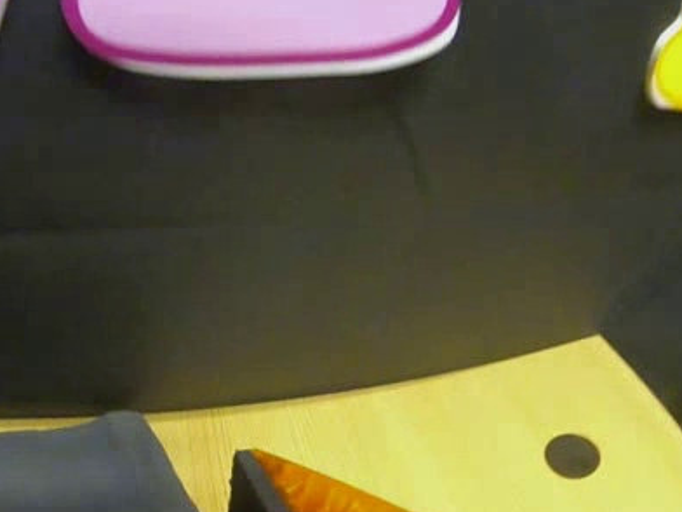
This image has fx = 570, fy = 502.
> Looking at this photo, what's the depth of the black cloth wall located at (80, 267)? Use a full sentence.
In camera coordinates, the black cloth wall located at (80, 267) has a depth of 28 cm.
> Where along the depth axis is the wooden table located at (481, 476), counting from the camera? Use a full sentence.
Looking through the camera, the wooden table located at (481, 476) is about 40 cm away.
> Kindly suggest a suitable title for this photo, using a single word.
Workspace
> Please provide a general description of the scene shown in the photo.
A large dark panel fills most of the view, with a rounded purple object with a white edge at the top and part of a yellow and white object at the upper right. Below the panel is a pale wooden surface bearing a dark round spot. Dark grey parts and a pointed orange shape enter the view from the bottom edge.
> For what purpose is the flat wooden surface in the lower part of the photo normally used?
Supporting items
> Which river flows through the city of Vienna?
The Danube flows through Vienna.
